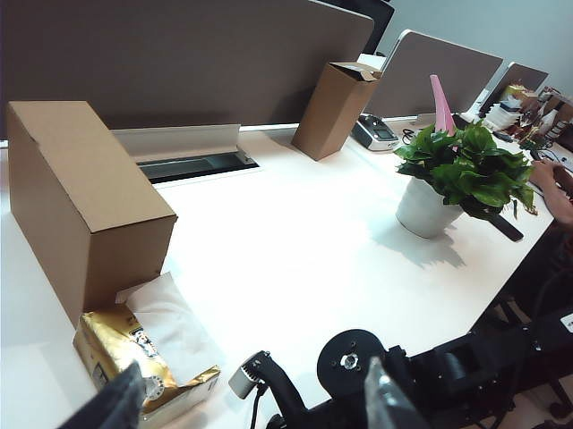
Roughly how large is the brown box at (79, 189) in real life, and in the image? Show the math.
True size ≈ 25.8 cm
Edges: (31, 101), (133, 286)
Size in the image = √((133 − 31)² + (286 − 101)²) = 211 px
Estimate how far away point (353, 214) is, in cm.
97.3
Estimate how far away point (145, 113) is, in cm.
80.2
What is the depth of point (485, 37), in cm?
361.5
